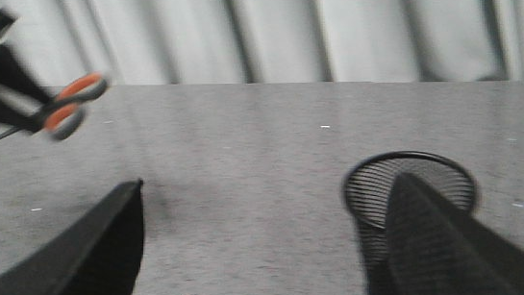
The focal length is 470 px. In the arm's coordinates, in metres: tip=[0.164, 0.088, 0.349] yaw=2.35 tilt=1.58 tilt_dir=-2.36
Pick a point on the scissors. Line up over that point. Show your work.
Scissors: pixel (62, 116)
Going straight down, the gripper lands: below the image
Offset right in the image: about -0.201 m
Offset up in the image: about 0.294 m
Image right, in the arm's axes = (cos(yaw), sin(yaw)) = (cos(2.35), sin(2.35)) = (-0.703, 0.711)
Image up, in the arm's axes = (-sin(yaw), cos(yaw)) = (-0.711, -0.703)
Move = offset right * image right + offset up * image up = -0.201 * (-0.703, 0.711) + 0.294 * (-0.711, -0.703) = (-0.068, -0.350) m
Goal = tip + move = (0.164, 0.088) + (-0.068, -0.350) = (0.096, -0.262) m
Length of the move = sqrt((-0.068)^2 + (-0.350)^2) = 0.357 m
Lined up to begin with (within 0.02 m)? 0.357 >= 0.02, so no
